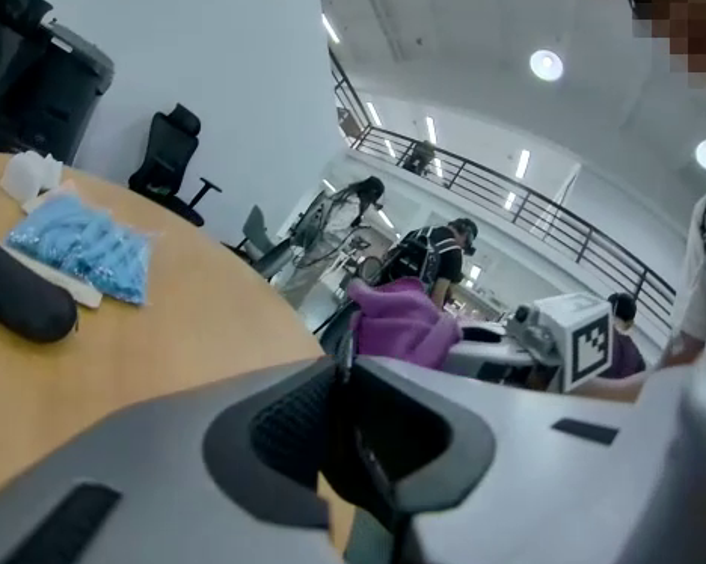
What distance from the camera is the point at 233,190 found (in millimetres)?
2156

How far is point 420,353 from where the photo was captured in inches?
7.35

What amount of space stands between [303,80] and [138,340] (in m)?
2.692

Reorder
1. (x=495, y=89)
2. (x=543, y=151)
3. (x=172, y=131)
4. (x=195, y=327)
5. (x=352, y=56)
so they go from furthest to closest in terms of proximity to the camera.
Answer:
(x=352, y=56)
(x=543, y=151)
(x=495, y=89)
(x=172, y=131)
(x=195, y=327)

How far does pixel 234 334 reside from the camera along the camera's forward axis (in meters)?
0.448

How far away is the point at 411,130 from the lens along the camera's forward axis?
6527 mm

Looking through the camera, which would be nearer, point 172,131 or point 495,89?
point 172,131

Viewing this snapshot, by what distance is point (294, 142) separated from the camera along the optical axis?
2.295 meters

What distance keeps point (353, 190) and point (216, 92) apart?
4.940 ft

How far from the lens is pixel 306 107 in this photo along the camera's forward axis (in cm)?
206.8

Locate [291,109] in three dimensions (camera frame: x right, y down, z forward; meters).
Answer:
(-0.654, -1.838, 1.962)

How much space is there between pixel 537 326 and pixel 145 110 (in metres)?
2.362

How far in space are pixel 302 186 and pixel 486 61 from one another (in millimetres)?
4702

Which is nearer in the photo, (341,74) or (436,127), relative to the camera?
(341,74)

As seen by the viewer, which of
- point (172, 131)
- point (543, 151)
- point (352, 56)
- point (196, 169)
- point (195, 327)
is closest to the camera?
point (195, 327)

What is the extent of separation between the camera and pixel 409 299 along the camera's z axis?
0.215 m

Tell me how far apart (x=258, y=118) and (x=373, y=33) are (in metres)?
5.286

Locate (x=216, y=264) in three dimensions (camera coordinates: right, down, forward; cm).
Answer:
(-41.2, -4.2, 62.4)

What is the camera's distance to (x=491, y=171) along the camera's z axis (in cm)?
356.7

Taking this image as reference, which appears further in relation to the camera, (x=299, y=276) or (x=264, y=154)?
(x=264, y=154)

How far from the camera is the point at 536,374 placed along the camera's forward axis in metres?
0.178

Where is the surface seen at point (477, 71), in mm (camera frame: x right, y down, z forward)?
(2763, -4340, 3272)

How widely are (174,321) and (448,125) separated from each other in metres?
7.314
